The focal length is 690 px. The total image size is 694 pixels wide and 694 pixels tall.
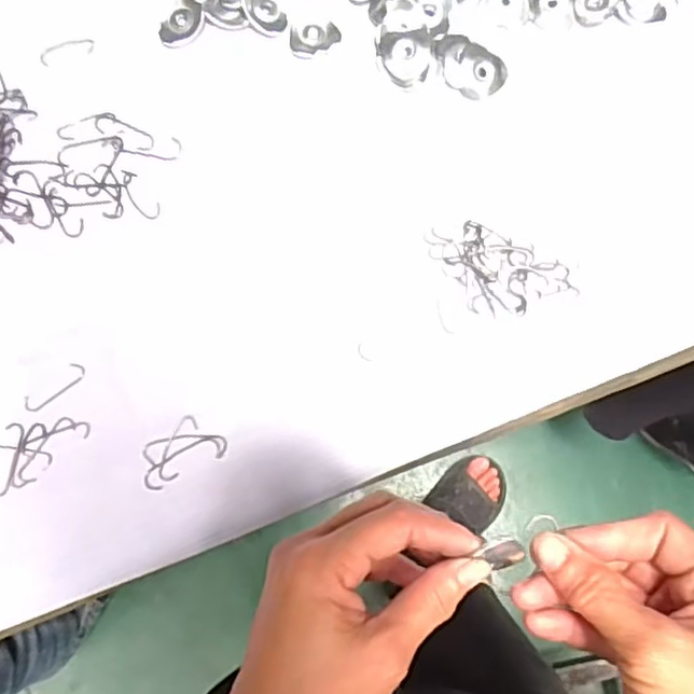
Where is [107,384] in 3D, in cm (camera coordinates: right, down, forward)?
(-14.9, 2.3, 43.1)

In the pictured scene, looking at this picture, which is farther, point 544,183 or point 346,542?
point 544,183

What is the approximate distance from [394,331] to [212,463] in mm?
140

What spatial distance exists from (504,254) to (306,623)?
0.279m

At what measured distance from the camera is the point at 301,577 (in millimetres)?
265

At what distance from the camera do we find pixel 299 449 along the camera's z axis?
423mm

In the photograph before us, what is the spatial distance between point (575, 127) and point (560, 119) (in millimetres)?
12

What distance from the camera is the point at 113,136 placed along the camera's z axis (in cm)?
46.8

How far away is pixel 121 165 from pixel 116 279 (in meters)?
0.080

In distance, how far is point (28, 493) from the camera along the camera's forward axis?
41.4cm

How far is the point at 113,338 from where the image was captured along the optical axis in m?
0.438

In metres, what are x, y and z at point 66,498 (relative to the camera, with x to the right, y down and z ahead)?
(-0.168, 0.091, 0.415)

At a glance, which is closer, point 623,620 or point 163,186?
point 623,620

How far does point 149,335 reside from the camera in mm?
439

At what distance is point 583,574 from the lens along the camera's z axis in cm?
26.3

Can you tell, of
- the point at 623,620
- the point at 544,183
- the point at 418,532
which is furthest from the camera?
the point at 544,183

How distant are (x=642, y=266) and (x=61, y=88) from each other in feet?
1.347

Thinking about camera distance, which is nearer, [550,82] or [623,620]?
[623,620]

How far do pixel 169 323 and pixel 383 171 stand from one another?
0.570ft

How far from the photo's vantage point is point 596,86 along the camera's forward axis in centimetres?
49.2

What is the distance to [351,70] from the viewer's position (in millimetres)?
481

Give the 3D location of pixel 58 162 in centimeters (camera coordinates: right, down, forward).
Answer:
(-19.4, -12.4, 46.5)

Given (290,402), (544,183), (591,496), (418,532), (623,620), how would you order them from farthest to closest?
(591,496) → (544,183) → (290,402) → (418,532) → (623,620)
